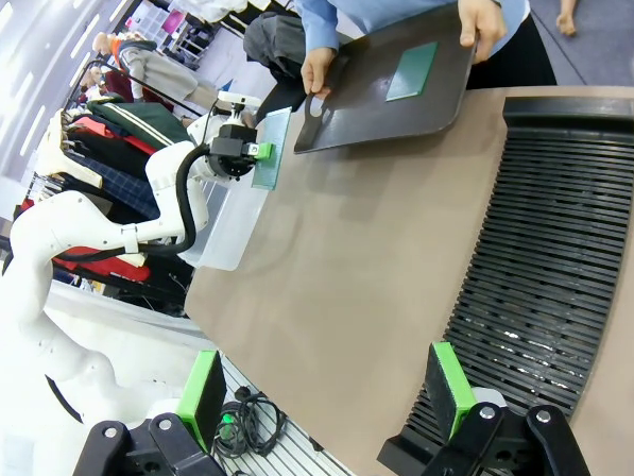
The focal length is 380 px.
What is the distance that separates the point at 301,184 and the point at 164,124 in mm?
1063

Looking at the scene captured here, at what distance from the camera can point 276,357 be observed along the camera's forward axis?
0.674 metres

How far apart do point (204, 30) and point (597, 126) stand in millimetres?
5540

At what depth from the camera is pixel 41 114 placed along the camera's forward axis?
128.59 inches

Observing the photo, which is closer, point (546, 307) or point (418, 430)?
point (546, 307)

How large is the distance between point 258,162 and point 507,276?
17.24 inches

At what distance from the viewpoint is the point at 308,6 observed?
0.725 metres

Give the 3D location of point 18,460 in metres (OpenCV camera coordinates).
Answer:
(-1.036, 0.761, 0.865)

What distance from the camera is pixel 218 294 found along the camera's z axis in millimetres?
915

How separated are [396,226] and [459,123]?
19.0cm

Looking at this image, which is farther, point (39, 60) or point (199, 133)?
point (39, 60)

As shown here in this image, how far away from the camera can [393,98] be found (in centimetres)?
59.9

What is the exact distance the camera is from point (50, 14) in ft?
9.828

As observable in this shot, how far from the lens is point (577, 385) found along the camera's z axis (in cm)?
29.5

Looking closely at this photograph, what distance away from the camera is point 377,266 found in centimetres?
57.7

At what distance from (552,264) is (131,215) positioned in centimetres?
170.8

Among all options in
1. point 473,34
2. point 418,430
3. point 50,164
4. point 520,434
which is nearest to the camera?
point 520,434

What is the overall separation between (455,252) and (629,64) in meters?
1.474

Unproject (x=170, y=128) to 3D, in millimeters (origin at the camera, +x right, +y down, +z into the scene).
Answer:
(-654, -493, 1588)

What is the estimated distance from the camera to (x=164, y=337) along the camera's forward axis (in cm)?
192.1

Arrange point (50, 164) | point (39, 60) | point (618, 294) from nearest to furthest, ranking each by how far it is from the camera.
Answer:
point (618, 294) → point (50, 164) → point (39, 60)

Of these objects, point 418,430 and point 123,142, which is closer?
point 418,430

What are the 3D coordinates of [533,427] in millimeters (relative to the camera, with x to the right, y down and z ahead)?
(59, 51, 84)
